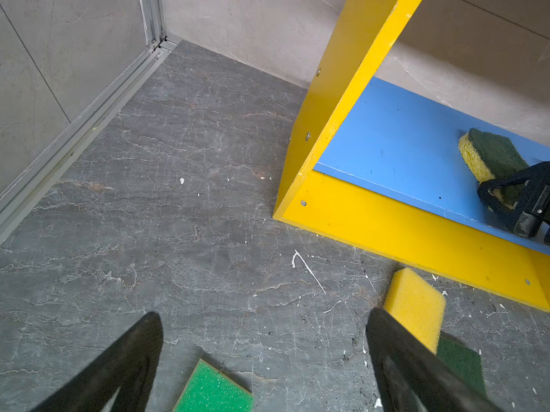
The sideways correction needed to align the end effector with the yellow sponge located at (x=414, y=302) is twenty-one centimetres to the right.
To be in line with the blue board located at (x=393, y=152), the fingertips should slide sixteen centimetres to the right.
In the pointing direction, the distance still to close between the jaws and the wavy green sponge located at (x=212, y=393) is six centimetres.
Measured left/right from the fingertips, the wavy green sponge located at (x=212, y=393) sits five centimetres to the left.
